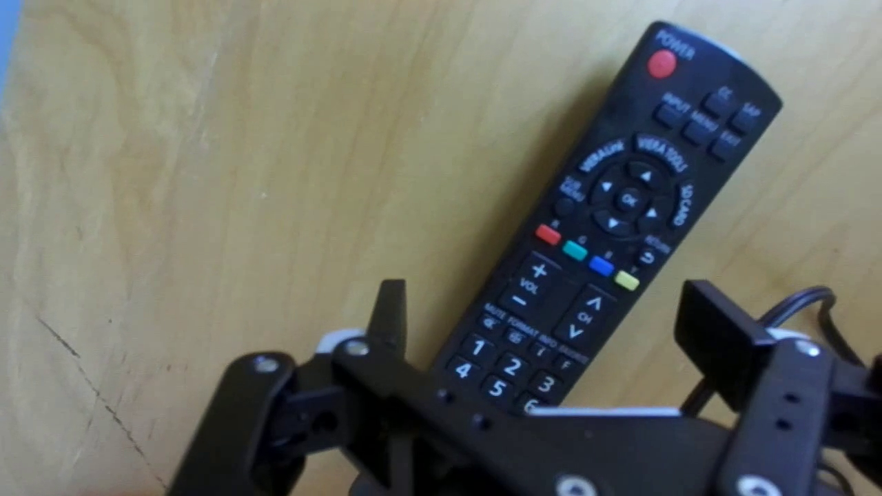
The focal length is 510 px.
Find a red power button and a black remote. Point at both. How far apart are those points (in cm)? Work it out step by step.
Red power button: pixel (663, 60), depth ~ 15.9 cm
Black remote: pixel (690, 107), depth ~ 16.2 cm
Gap across the image ~ 1.7 cm
Depth gap = 16.2 - 15.9 = 0.3 cm
Total distance = sqrt(gap across the image**2 + depth gap**2) = sqrt(1.7**2 + 0.3**2) = 1.7 cm
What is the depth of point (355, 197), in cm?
19.9
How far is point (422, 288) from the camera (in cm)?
20.9
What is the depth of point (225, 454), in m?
0.083
